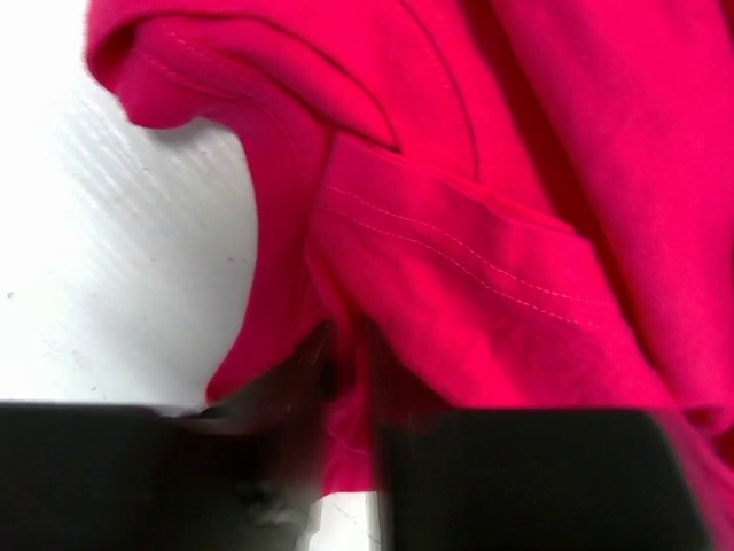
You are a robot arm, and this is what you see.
Which is nearer in depth, the surface at 684,116 or the surface at 333,233?
The surface at 684,116
how far is the surface at 670,327 from the surface at 684,116 in real life
A rough figure will do.
60 mm
distance from the surface at 196,240 to the surface at 333,233? A rough figure will do.
49 mm
Where along the depth axis is the surface at 594,119, counting from the camera? A rough figure will do.
104 mm
Please tell me the depth of the surface at 196,240 as seen from the camera. A rough figure will do.
148 mm
Report the depth value at the surface at 579,233. A rough figure will do.
122 mm
What depth does the camera see the surface at 670,327 at? A rough figure will do.
130 mm
